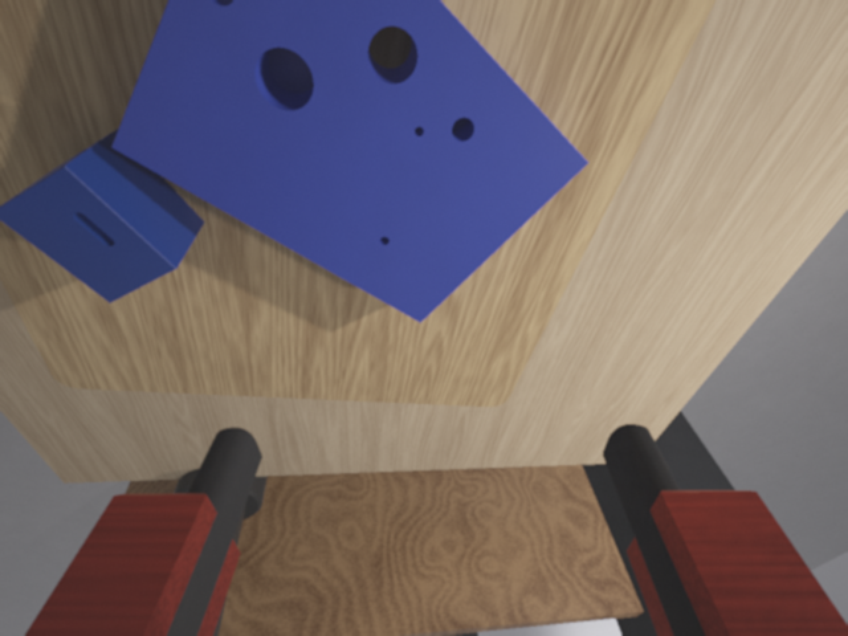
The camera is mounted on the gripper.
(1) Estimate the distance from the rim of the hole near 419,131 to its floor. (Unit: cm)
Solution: 0.9
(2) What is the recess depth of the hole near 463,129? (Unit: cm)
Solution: 1.9
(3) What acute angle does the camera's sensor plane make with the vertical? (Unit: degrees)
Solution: 49
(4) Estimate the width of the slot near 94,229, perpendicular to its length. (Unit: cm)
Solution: 0.6
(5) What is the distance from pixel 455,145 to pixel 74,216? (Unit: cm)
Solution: 18.6
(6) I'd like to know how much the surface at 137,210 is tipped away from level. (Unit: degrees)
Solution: 90
